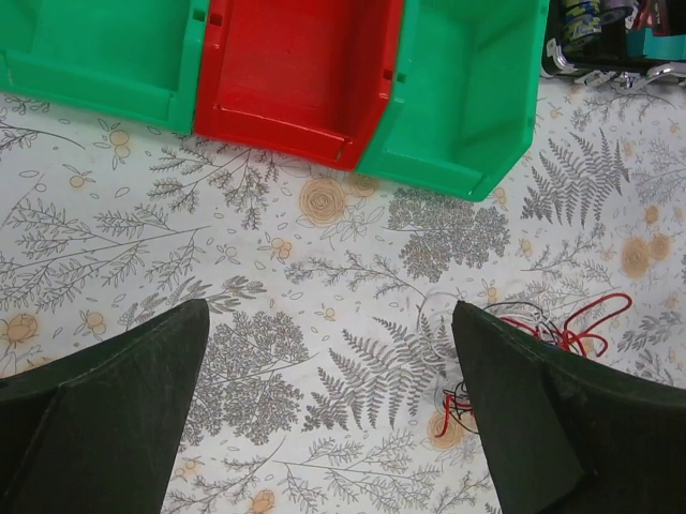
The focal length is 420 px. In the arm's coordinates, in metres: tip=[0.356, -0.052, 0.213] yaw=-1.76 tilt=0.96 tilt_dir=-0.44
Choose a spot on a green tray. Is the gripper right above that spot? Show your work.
Green tray: at (458, 122)
Going straight down, the gripper lands at: (251, 293)
Gap right in the picture ≈ 0.186 m
Gap up in the picture ≈ 0.156 m
Picture right, in the arm's axes = (cos(yaw), sin(yaw)) = (cos(-1.76), sin(-1.76)) = (-0.188, -0.982)
Picture up, in the arm's axes = (-sin(yaw), cos(yaw)) = (0.982, -0.188)
Move = gap right * picture right + gap up * picture up = 0.186 * (-0.188, -0.982) + 0.156 * (0.982, -0.188) = (0.118, -0.212) m
New position = tip + move = (0.356, -0.052) + (0.118, -0.212) = (0.474, -0.264) m
Length of the move = sqrt(0.118^2 + (-0.212)^2) = 0.243 m
Lined up (within 0.02 m)? 0.243 >= 0.02, so no
